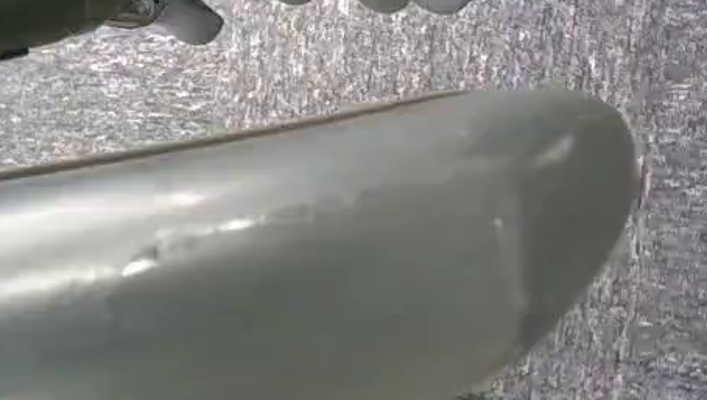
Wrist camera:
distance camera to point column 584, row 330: 582 mm
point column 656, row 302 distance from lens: 557 mm
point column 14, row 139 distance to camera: 968 mm
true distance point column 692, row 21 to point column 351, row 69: 313 mm
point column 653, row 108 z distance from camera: 562 mm
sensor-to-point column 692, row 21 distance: 551 mm
